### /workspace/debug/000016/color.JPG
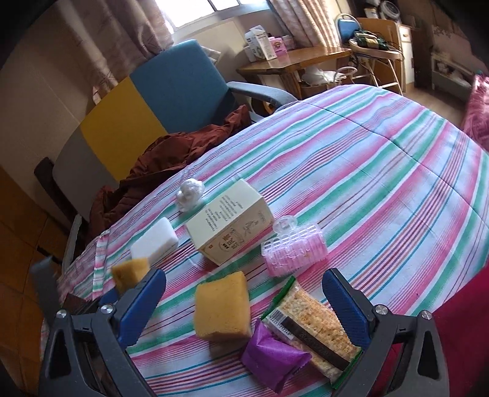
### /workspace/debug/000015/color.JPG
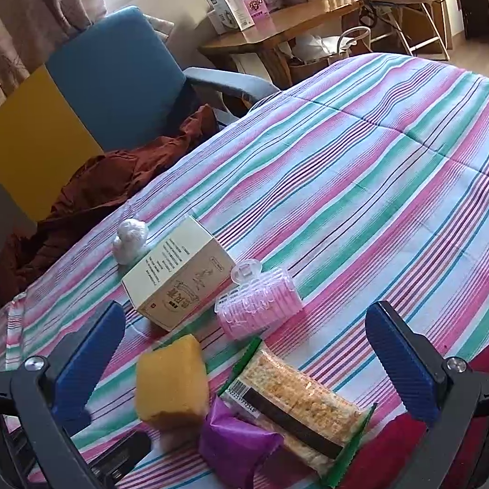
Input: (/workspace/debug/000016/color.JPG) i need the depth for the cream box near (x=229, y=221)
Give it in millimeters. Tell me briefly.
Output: 211 millimetres or so.
